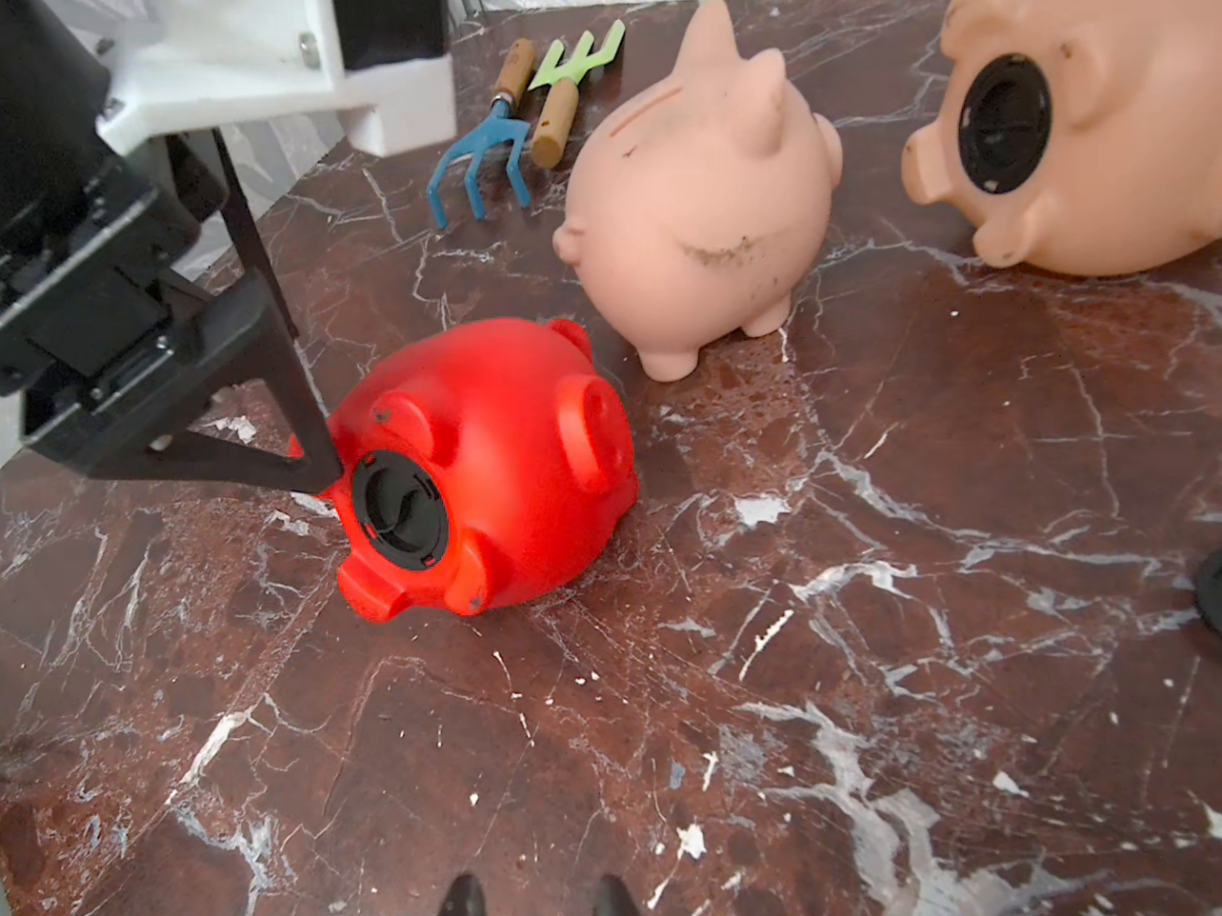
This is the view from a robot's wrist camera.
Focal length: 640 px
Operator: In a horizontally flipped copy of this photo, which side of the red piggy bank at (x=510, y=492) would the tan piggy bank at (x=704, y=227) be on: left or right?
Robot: Left
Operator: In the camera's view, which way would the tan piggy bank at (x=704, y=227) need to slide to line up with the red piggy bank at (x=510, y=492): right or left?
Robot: Left
